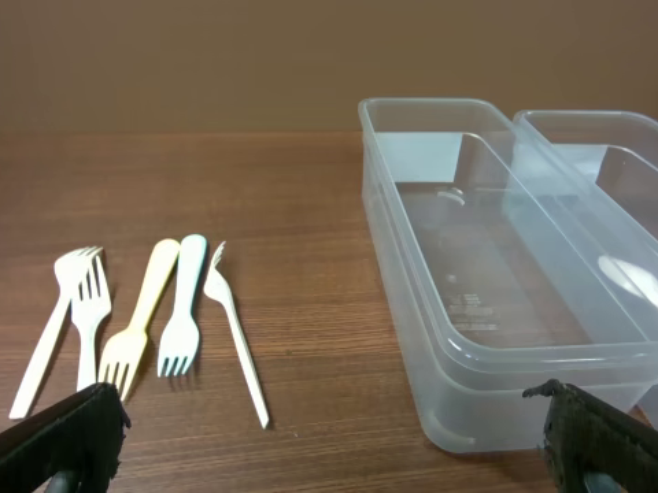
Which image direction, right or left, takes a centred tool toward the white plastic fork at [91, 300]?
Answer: Left
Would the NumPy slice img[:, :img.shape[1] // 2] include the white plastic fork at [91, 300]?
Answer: Yes
